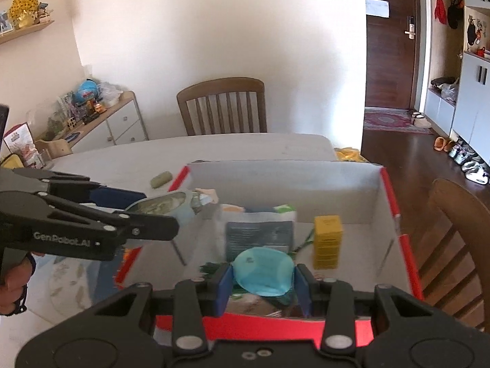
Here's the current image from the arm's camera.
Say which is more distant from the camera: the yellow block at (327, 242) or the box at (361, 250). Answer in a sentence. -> Comparing the yellow block at (327, 242) with the box at (361, 250), the object at greater depth is the box.
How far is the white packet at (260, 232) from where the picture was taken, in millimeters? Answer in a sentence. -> The white packet at (260, 232) is at a depth of 337mm.
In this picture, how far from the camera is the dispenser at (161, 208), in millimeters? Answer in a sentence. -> The dispenser at (161, 208) sits 195mm from the camera.
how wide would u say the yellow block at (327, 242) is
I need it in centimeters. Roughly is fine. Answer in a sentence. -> The width of the yellow block at (327, 242) is 4cm.
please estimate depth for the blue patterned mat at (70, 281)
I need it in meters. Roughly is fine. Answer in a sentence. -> The z-distance from the camera to the blue patterned mat at (70, 281) is 0.34m.
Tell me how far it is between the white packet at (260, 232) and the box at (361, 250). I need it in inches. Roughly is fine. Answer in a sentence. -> The 3D distance between the white packet at (260, 232) and the box at (361, 250) comes to 6in.
